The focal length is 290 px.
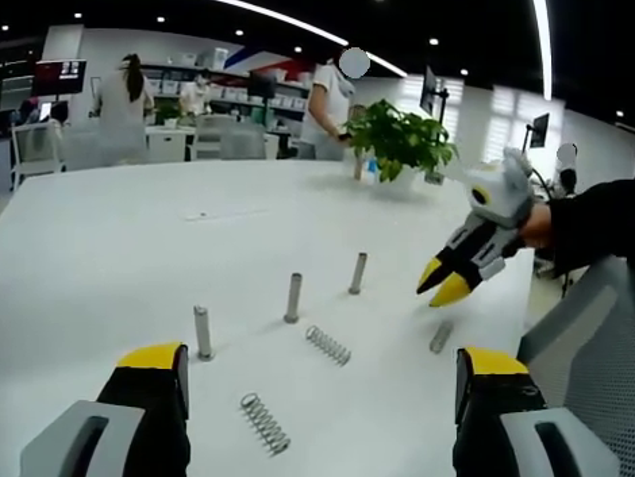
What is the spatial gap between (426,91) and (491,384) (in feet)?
8.131

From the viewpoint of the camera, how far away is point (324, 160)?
1732 mm

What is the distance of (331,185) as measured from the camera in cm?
102.2

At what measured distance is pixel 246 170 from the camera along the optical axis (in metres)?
1.047

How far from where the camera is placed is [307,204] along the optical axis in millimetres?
749

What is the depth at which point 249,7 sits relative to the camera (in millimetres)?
2960

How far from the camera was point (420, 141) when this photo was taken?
0.849m

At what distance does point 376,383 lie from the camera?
242 mm

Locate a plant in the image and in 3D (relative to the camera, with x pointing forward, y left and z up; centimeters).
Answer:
[401,138], at (85.2, -27.2, 32.0)

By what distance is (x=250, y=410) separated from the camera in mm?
197

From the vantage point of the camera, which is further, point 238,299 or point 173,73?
point 173,73

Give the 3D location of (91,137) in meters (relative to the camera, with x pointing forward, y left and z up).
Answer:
(0.896, 0.996, 0.414)

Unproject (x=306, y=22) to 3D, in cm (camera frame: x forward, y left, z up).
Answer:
(366.5, 22.2, 348.8)

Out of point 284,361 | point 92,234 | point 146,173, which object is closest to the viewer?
point 284,361

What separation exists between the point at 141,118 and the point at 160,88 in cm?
323.7

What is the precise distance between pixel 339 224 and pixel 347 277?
0.752ft

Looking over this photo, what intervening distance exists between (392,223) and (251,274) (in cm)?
42.9

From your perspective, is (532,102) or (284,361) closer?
(284,361)
